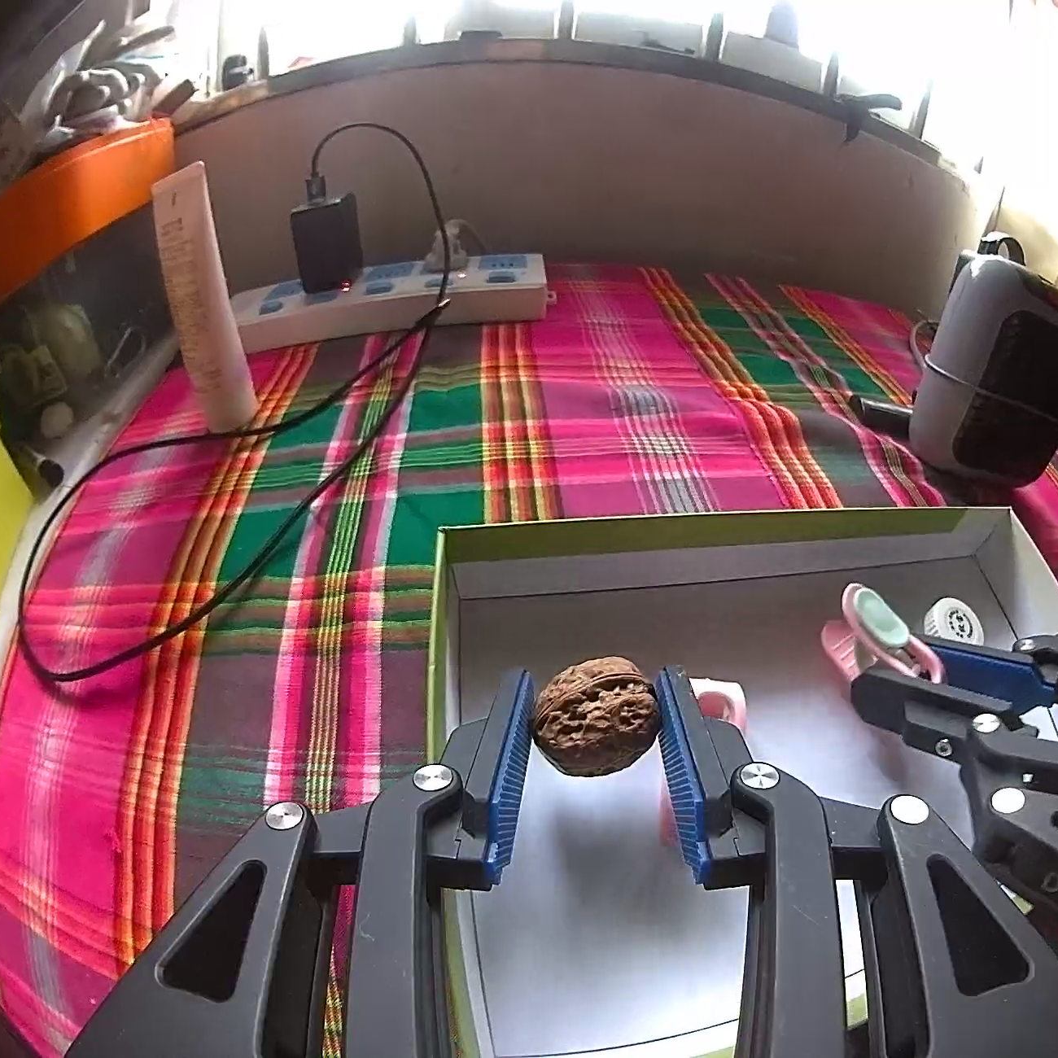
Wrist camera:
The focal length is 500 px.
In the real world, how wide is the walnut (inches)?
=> 1.1
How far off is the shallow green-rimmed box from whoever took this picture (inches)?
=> 3.9
